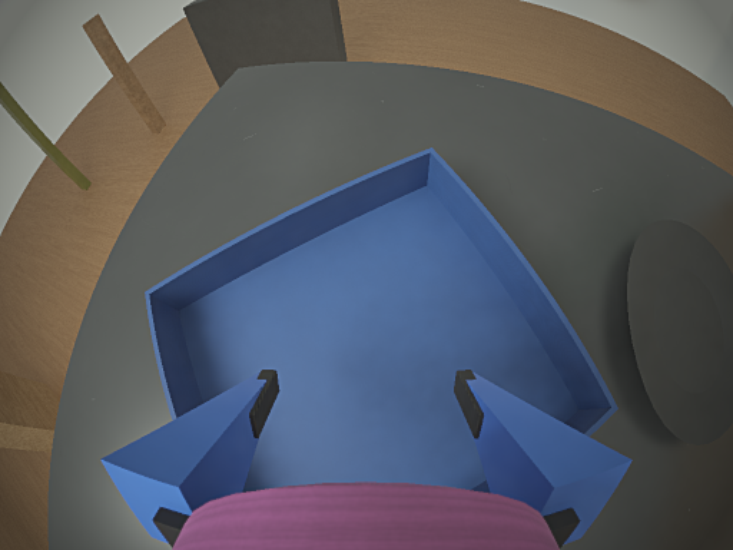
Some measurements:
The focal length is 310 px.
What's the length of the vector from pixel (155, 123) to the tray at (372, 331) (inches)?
95.7in

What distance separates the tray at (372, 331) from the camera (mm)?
194mm

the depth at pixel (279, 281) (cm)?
21.4cm

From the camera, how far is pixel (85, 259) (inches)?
54.7in

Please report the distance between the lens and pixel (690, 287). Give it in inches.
6.9in

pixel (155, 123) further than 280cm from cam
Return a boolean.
False

